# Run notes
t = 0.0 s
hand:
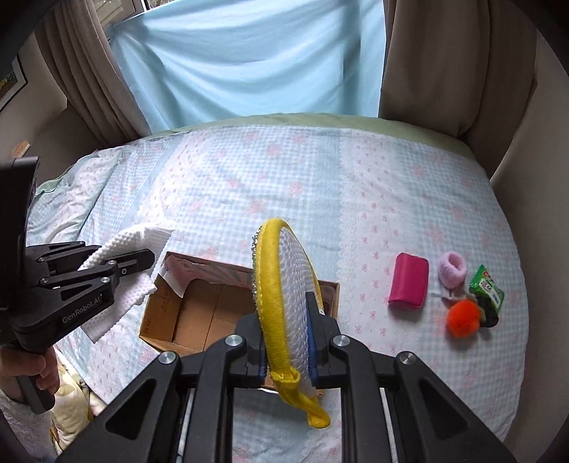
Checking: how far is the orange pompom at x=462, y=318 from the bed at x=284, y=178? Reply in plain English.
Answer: Just about 51.5 centimeters.
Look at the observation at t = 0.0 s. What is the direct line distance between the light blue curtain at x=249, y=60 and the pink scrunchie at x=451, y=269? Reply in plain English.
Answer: I'd say 101.3 centimeters.
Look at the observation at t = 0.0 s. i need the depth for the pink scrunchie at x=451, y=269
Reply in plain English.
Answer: It's 32.7 centimeters away.
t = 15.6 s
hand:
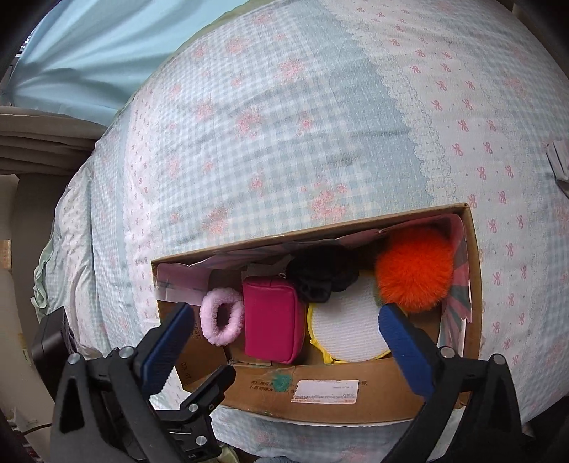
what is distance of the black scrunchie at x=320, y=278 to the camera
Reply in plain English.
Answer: It's about 19.1 centimeters away.
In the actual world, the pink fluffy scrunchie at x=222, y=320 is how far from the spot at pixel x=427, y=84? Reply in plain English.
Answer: It comes to 40.0 centimeters.
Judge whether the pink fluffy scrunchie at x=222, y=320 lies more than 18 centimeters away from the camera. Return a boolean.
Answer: True
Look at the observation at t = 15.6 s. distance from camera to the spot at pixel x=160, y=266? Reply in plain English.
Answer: That's 23.0 centimeters.
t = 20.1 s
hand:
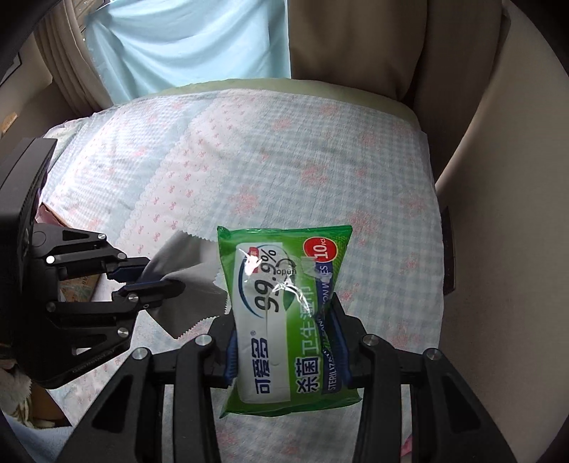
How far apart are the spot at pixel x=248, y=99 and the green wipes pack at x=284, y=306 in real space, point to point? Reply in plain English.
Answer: Approximately 54.9 centimeters.
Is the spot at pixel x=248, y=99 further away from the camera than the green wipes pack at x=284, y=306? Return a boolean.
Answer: True
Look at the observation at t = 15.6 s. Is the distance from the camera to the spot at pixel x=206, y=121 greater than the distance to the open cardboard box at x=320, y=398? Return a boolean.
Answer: True
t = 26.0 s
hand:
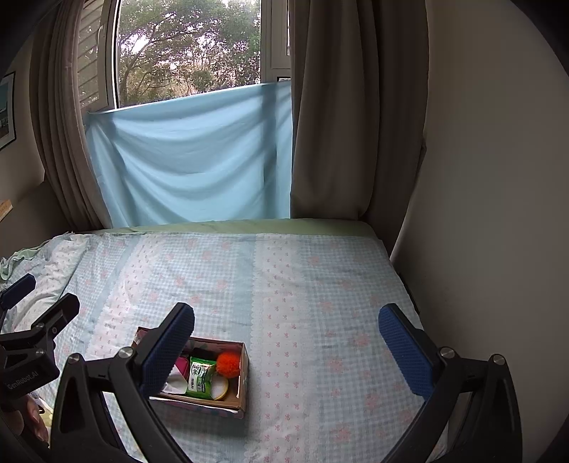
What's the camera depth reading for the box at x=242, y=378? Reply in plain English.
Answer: Looks like 41.4 centimeters.
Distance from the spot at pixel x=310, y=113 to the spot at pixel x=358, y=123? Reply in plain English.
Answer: I get 18.6 centimeters.
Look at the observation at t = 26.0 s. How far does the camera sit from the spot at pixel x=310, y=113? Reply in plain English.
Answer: The camera is 71.2 centimeters from the spot at pixel x=310, y=113.
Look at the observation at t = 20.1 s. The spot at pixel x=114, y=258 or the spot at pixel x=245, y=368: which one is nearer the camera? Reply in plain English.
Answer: The spot at pixel x=245, y=368.
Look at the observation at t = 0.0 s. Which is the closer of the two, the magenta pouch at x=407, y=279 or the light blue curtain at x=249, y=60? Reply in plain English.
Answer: The magenta pouch is closer to the camera.
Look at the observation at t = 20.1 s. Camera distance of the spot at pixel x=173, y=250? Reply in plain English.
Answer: Close to 15.5 centimeters.
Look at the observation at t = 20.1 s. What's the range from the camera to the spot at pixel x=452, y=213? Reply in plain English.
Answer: Approximately 47.1 centimeters.
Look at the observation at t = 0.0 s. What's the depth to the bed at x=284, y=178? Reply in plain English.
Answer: The camera is 54.2 centimeters from the bed at x=284, y=178.
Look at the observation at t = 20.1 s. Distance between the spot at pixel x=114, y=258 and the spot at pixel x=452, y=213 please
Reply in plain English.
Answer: About 69.1 centimeters.
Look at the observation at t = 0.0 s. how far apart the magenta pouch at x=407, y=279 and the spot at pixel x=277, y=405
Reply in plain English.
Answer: Close to 32.3 centimeters.
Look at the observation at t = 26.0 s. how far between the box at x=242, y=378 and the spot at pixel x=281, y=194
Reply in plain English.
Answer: I get 95.3 centimeters.
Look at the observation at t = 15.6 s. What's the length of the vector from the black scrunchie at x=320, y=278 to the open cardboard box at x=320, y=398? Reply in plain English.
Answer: Close to 12.2 centimeters.
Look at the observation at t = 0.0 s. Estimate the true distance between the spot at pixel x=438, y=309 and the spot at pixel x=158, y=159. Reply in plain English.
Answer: 97.8 centimeters or so.
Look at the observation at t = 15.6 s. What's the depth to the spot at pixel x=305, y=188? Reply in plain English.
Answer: Roughly 25.1 centimeters.
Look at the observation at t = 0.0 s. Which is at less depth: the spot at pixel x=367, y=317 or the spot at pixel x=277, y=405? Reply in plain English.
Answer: The spot at pixel x=277, y=405 is the nearer one.
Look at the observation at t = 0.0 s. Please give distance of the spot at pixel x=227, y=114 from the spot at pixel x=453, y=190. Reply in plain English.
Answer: My estimate is 104.9 centimeters.
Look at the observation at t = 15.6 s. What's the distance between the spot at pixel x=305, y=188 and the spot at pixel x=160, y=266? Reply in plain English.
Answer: roughly 19.7 centimeters
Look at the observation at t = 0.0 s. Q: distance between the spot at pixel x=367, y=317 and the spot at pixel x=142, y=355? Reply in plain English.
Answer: approx 48.7 centimeters
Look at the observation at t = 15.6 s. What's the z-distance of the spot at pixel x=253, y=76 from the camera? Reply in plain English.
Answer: That's 27.2 centimeters.
